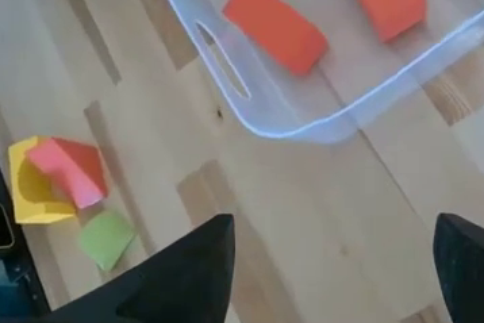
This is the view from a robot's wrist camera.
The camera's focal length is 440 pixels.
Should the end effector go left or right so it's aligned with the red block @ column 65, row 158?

left

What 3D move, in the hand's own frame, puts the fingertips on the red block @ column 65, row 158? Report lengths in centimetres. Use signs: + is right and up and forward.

-17.9, -5.5, 20.2

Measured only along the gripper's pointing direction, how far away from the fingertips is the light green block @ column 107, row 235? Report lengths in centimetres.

17.8

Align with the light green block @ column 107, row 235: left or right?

left

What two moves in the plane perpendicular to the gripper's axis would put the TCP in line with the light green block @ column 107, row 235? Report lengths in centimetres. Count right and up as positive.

-14.6, -10.5

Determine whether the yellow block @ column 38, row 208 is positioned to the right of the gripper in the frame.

no

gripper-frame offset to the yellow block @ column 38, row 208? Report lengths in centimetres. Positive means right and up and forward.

-19.9, -8.9, 18.9

